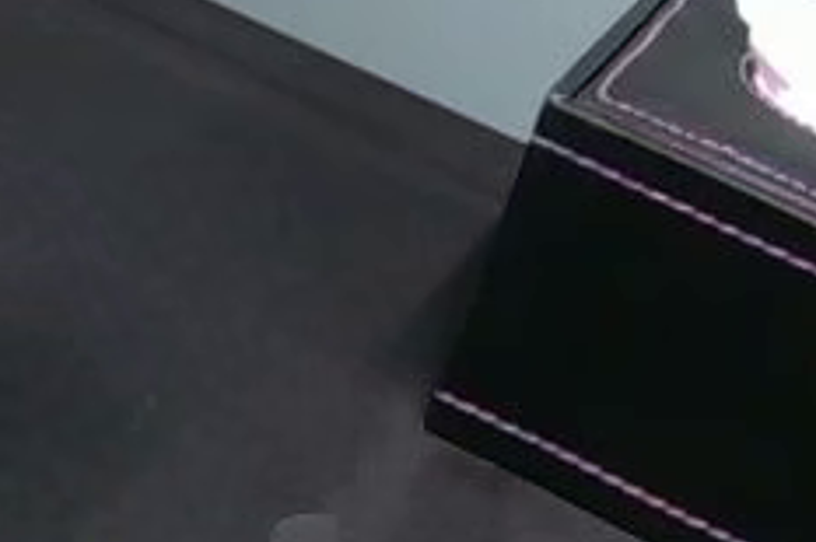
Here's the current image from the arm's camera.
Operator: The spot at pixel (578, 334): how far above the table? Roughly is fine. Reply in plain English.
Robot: Its height is 5 centimeters.
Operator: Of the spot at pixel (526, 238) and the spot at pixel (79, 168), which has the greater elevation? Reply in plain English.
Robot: The spot at pixel (526, 238) is higher.
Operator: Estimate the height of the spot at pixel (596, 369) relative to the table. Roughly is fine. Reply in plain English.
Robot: Its height is 4 centimeters.
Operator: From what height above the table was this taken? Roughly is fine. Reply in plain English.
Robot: It's 22 centimeters up.
